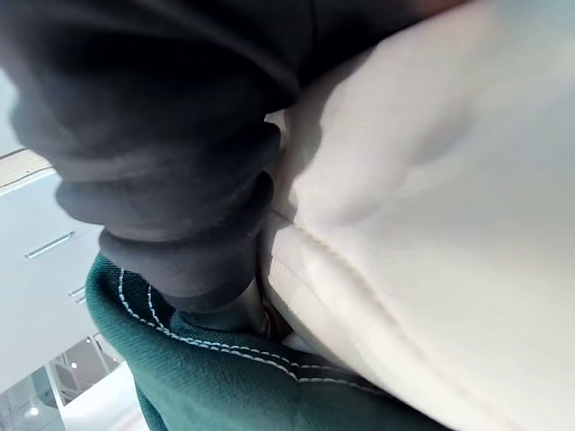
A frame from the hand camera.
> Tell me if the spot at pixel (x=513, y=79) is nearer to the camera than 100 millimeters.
yes
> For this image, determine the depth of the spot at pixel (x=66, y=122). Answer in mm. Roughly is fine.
approximately 45 millimeters
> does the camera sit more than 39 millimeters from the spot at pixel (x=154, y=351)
yes
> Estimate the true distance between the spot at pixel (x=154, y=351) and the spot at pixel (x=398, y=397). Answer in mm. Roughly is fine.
approximately 64 millimeters
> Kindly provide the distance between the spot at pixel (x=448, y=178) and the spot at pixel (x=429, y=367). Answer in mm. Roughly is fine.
approximately 44 millimeters
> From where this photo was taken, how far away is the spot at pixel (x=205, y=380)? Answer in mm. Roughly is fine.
approximately 68 millimeters
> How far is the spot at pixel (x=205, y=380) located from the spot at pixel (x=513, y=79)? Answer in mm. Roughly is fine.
approximately 96 millimeters
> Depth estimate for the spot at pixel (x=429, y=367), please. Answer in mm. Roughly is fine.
approximately 62 millimeters
